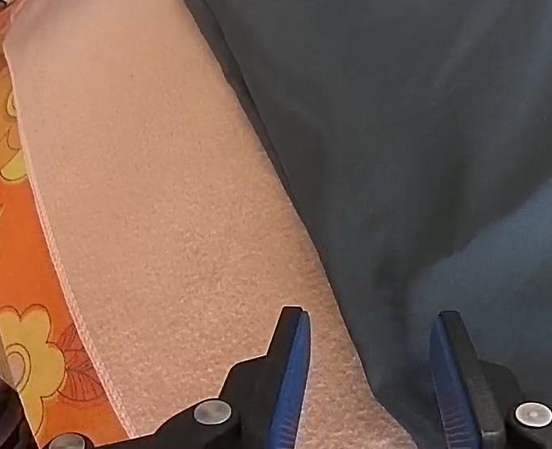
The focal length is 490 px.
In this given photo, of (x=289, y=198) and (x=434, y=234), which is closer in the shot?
(x=434, y=234)

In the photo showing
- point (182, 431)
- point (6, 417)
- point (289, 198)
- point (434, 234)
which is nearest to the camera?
point (182, 431)

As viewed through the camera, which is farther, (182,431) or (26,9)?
(26,9)

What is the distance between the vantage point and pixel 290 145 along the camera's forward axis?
0.715 feet

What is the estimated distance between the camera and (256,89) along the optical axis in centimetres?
24.1

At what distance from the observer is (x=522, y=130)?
17.6cm

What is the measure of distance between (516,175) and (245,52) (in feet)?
0.521

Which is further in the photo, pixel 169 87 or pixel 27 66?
pixel 27 66

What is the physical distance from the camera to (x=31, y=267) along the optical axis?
240 millimetres

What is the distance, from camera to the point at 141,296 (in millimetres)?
209

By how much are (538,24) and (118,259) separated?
23.2 cm

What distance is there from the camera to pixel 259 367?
3.87 inches

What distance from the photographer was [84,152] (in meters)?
0.263

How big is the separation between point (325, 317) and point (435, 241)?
0.162ft

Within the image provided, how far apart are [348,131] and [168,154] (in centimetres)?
9.2

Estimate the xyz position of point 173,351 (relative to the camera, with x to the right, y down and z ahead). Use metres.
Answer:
(-0.043, 0.052, 0.193)

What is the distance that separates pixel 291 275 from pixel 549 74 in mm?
142

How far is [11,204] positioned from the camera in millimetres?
268

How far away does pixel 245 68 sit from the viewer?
250 mm

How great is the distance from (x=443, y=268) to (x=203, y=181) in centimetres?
11.7

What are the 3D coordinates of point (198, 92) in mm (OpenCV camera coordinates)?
(-43, -70, 257)

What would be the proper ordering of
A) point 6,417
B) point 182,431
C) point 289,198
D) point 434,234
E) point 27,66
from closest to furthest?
point 182,431 → point 434,234 → point 289,198 → point 6,417 → point 27,66

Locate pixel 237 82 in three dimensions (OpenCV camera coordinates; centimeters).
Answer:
(-2.2, -7.4, 25.1)
